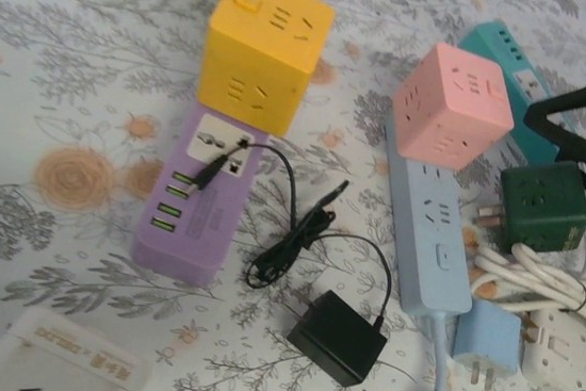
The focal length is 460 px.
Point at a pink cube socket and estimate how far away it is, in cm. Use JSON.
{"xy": [450, 101], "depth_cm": 29.6}
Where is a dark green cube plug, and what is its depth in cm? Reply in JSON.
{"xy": [543, 199], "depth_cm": 34.6}
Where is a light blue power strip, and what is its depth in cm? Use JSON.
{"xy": [490, 43], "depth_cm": 45.2}
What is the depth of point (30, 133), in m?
0.263
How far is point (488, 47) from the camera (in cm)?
44.8
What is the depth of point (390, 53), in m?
0.427
